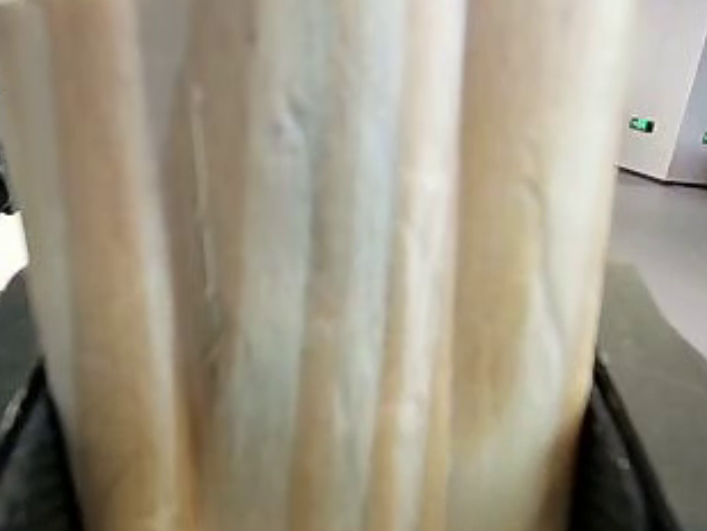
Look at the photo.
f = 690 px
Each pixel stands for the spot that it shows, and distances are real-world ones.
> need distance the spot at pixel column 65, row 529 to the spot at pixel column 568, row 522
4.5 cm.
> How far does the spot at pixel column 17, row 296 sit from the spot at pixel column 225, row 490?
3.2 cm.
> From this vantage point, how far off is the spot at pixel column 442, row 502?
6.6 cm.
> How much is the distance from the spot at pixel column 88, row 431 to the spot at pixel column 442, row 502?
3.2 cm.
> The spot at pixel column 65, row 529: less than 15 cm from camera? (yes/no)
Yes.
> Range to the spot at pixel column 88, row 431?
6.2 cm.
